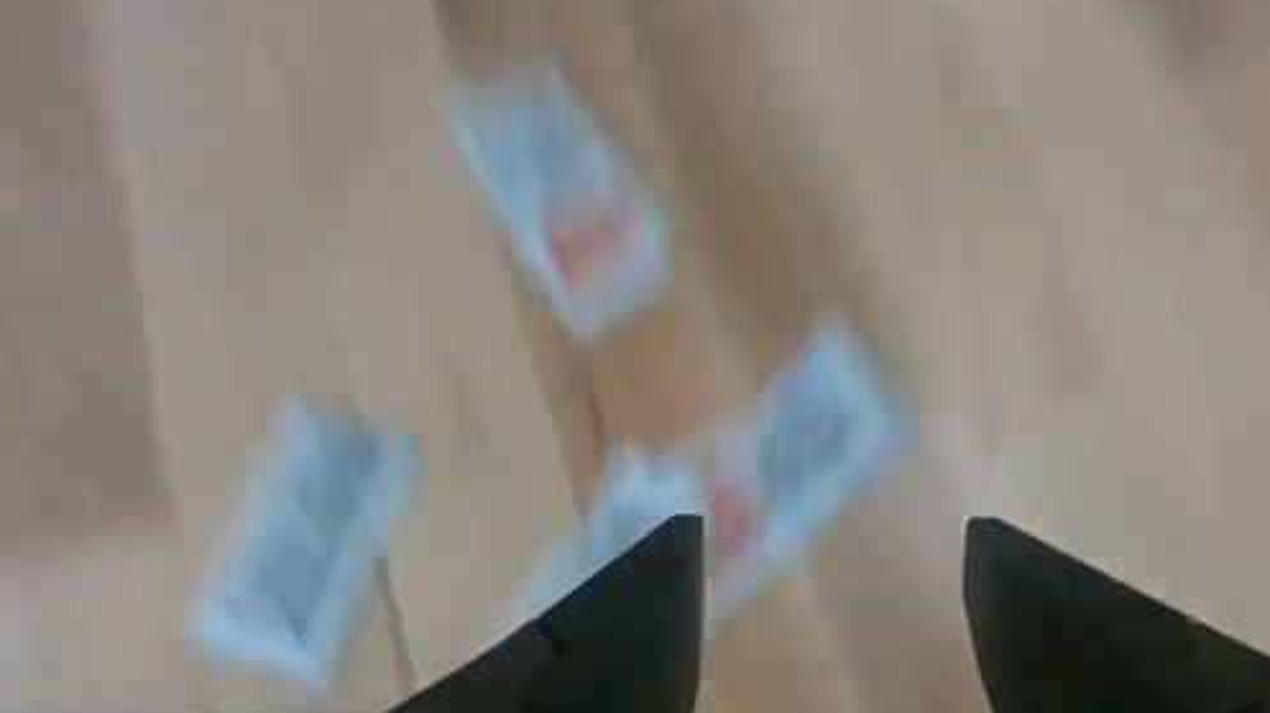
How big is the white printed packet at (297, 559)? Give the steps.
Actual size ≈ 5.7 cm
Edges: (252, 663), (358, 420)
Apparent size = sqrt((358 - 252)^2 + (663 - 420)^2) = 265 px
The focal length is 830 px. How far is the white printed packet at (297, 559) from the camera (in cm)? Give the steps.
Depth = focal length * actual size / apparent size = 830 * 5.7 / 265 = 17.9 cm
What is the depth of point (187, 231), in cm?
20.6
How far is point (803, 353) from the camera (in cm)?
19.7
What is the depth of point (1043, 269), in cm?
20.3
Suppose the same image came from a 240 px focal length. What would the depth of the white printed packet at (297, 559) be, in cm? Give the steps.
Depth = focal length * actual size / apparent size = 240 * 5.7 / 265 = 5.2 cm
